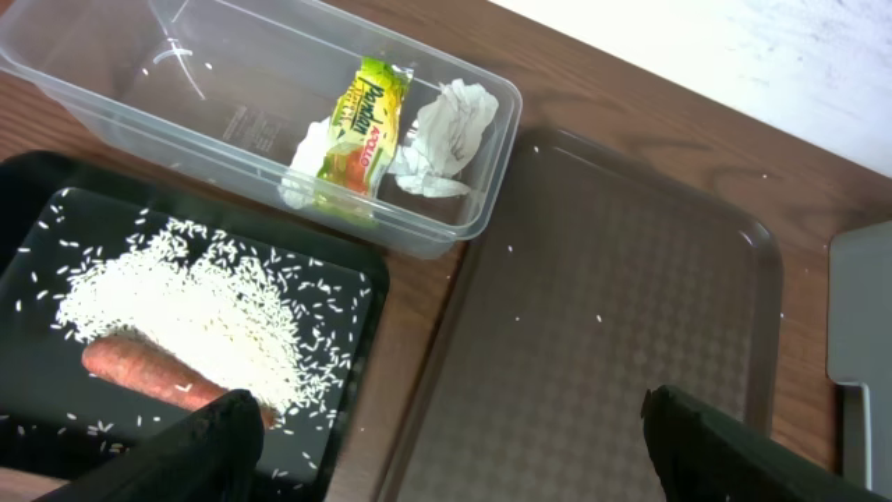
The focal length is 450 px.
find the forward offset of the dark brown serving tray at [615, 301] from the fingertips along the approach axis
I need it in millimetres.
Approx. 275 mm
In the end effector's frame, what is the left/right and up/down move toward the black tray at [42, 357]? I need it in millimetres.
Left 277 mm; down 127 mm
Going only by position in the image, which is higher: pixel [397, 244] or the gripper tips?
Pixel [397, 244]
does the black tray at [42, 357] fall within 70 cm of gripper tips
Yep
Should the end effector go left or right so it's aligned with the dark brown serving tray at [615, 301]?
Right
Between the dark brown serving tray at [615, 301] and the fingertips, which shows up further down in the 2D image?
The fingertips
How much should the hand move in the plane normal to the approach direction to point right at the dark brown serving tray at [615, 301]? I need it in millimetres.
Right 149 mm; down 147 mm
